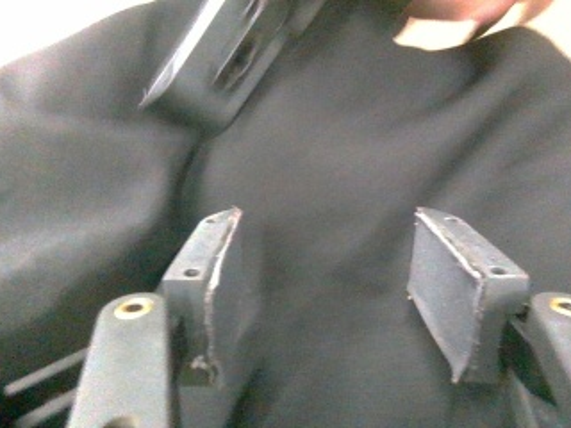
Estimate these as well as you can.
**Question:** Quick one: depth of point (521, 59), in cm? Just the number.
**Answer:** 17.9

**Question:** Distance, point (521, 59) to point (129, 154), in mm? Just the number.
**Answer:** 187

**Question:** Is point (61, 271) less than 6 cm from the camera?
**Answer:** No

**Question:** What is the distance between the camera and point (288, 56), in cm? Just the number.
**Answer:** 18.8

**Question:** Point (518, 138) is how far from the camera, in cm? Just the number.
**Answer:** 16.4

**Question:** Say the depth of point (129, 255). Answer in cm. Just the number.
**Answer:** 14.7

